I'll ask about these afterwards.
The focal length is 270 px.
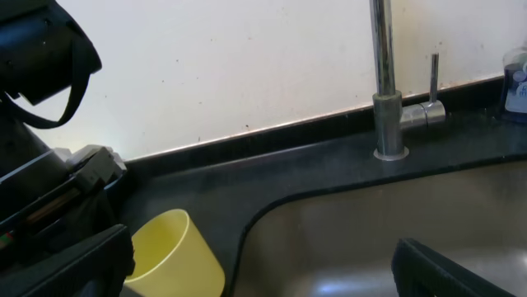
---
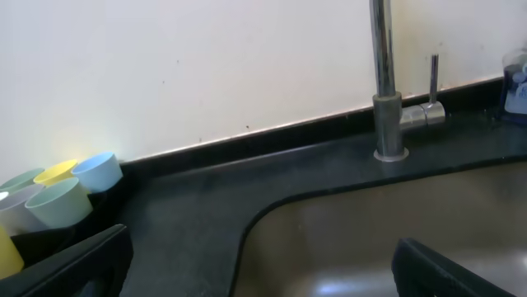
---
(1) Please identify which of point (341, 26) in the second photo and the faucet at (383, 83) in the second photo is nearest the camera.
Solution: faucet at (383, 83) in the second photo
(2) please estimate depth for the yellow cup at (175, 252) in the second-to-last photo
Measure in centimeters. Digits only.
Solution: 21.3
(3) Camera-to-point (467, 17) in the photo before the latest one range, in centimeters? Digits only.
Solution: 42.1
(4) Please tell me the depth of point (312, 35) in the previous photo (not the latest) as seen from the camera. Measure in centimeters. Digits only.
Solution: 43.2
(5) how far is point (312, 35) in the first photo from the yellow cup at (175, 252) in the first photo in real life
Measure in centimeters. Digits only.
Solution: 37.6
